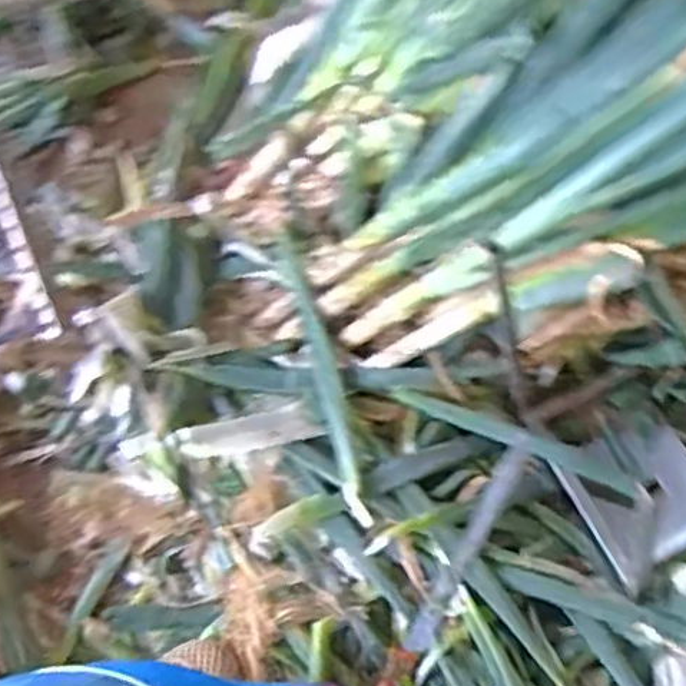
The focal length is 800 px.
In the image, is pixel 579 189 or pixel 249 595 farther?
pixel 249 595

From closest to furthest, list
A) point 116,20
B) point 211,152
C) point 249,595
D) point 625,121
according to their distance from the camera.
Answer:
point 625,121 → point 249,595 → point 211,152 → point 116,20

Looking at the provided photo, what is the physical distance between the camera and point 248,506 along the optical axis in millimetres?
1153

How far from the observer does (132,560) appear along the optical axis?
1164mm

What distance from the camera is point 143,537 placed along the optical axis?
1.17 meters

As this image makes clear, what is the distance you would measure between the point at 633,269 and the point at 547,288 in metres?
0.11

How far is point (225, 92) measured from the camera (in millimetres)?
1461

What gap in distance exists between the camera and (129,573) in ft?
3.78

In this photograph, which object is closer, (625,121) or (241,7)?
(625,121)

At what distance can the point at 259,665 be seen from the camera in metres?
1.06

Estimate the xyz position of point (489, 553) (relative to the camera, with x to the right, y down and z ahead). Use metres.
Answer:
(0.200, 0.289, 1.049)

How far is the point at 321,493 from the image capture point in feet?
3.69

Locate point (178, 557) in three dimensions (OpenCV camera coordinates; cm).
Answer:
(-23.5, 31.4, 115.3)

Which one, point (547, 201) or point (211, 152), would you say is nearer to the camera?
point (547, 201)

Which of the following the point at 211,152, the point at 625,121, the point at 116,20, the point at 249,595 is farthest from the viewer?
the point at 116,20

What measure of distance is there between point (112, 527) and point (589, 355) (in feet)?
2.47

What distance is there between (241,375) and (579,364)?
51.0 centimetres

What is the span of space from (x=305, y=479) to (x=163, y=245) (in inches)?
17.09

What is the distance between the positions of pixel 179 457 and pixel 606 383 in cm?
64.5

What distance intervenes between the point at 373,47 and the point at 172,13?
54.8 cm

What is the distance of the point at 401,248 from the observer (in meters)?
1.18

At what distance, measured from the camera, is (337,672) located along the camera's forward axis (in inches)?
41.71

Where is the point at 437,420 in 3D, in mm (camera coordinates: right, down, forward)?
(143, 119, 1182)
